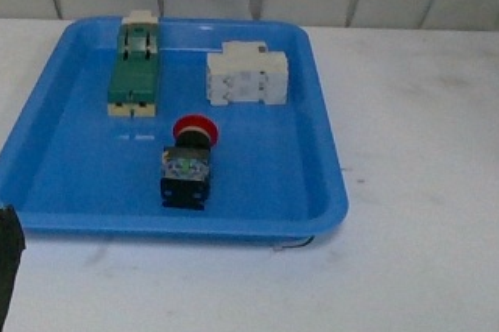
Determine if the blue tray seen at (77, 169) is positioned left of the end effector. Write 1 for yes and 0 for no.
1
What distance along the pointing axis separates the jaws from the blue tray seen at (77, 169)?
331 millimeters
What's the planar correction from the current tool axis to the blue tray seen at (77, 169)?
left 115 millimeters, down 247 millimeters
